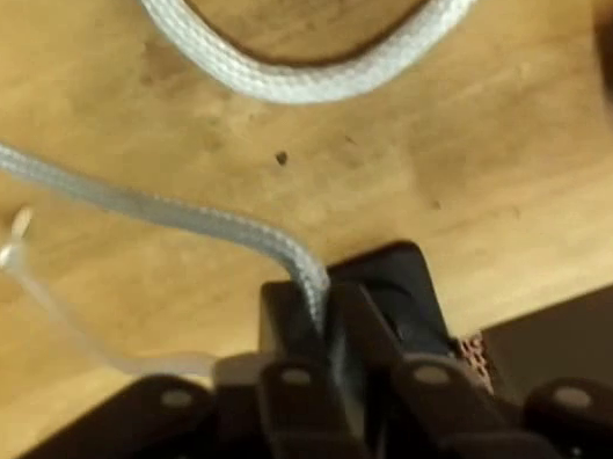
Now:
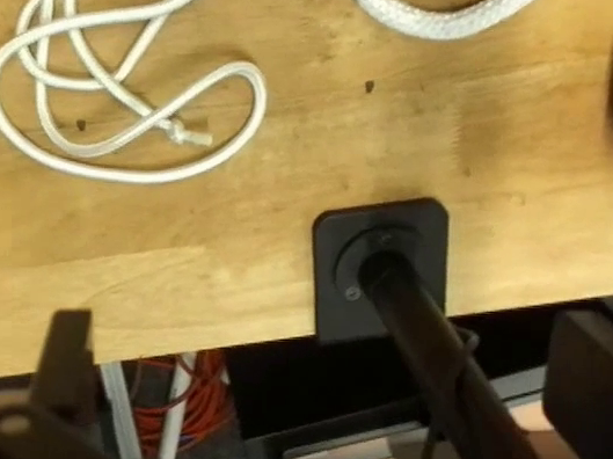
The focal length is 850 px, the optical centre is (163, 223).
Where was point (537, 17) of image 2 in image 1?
[479, 24]
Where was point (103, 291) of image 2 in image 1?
[57, 416]
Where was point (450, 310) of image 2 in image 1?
[455, 334]
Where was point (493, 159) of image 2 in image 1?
[465, 183]
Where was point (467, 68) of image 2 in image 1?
[401, 104]
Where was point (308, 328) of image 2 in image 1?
hidden
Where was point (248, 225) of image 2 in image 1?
[191, 321]
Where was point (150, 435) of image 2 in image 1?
hidden
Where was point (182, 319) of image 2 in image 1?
hidden
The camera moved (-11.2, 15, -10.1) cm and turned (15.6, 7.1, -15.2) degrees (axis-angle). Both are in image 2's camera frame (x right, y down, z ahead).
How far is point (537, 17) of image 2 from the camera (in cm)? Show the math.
Match in image 1: (479, 24)
Lens distortion: small
Corrected for the turn = (479, 24) rotated by (-15.6, -7.1, 15.2) degrees = (370, 331)
Parallax in y = 331 − 17 = 314 px
Pixels from centre = 331 − 223 = 108 px
Depth = (focal length × move down − pixels from centre × move ahead) / parallax = (850 × 15 − 108 × (-10.1)) / 314 = (12750 − (-1090.8)) / 314 = 13840.8 / 314 = 44.1 cm
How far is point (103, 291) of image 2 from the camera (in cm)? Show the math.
Match in image 1: (57, 416)
Lens distortion: small
Corrected for the turn = (57, 416) rotated by (-15.6, -7.1, 15.2) degrees = (-156, 633)
Parallax in y = 633 − 291 = 342 px
Pixels from centre = 633 − 223 = 410 px
Depth = (focal length × move down − pixels from centre × move ahead) / parallax = (850 × 15 − 410 × (-10.1)) / 342 = (12750 − (-4141)) / 342 = 16891 / 342 = 49.4 cm
